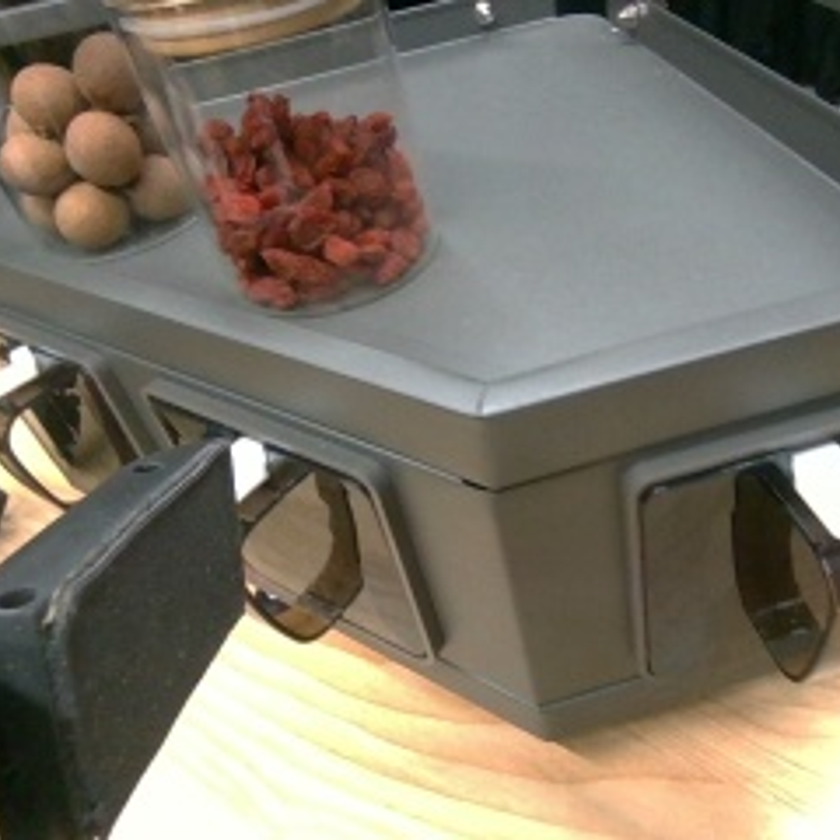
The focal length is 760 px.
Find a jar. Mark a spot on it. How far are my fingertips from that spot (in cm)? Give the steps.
Where the fingertips would meet: pixel (559, 464), depth ≈ 11.2 cm
Jar: pixel (271, 82), depth ≈ 17.1 cm
Ahead = object depth − fingertip depth = 17.1 − 11.2 = 5.9 cm
Right of the fingertips ≈ -6.0 cm
Down from the fingertips ≈ -8.3 cm
Distance = √(ahead² + right² + down²) = √(5.9² + (-6.0)² + (-8.3)²) = 11.8 cm
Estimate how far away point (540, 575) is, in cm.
17.4
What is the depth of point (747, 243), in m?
0.207
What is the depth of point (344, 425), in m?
0.168
